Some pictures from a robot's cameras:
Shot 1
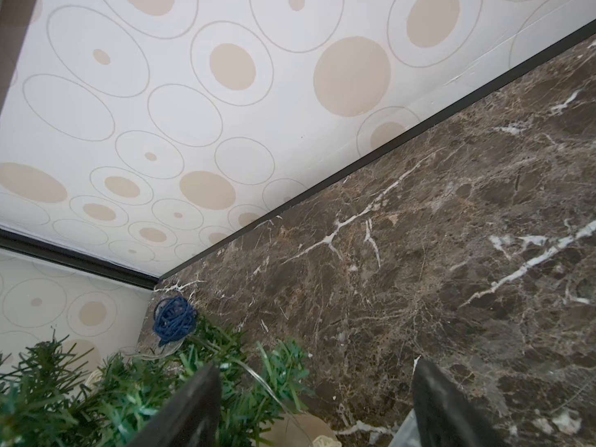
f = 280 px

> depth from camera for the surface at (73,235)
about 680 mm
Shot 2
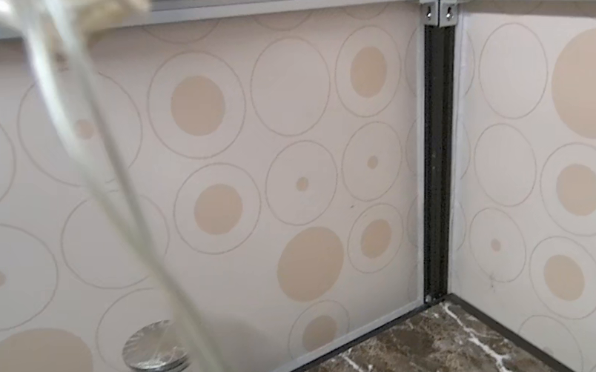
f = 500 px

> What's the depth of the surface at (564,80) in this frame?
about 540 mm
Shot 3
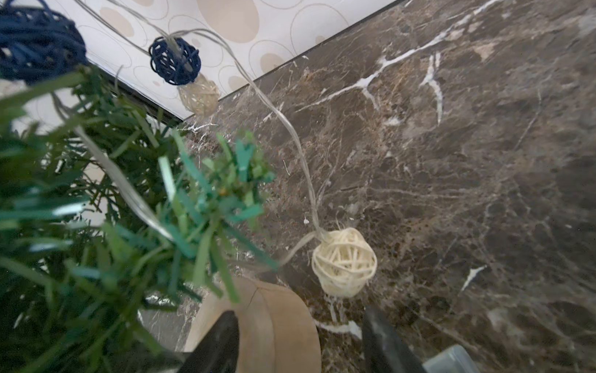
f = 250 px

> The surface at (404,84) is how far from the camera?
about 224 mm
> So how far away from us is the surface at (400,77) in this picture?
about 229 mm
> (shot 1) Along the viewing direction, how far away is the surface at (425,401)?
about 81 mm
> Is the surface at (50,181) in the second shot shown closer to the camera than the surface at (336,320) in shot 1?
no
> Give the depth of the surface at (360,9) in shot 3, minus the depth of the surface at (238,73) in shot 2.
-242 mm
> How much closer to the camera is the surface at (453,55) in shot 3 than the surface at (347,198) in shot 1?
217 mm
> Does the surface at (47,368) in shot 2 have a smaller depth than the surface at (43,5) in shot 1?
no
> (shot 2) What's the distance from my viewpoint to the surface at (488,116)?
about 648 mm
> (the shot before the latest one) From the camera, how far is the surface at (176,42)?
about 539 mm
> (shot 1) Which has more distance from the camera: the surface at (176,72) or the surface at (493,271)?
the surface at (176,72)
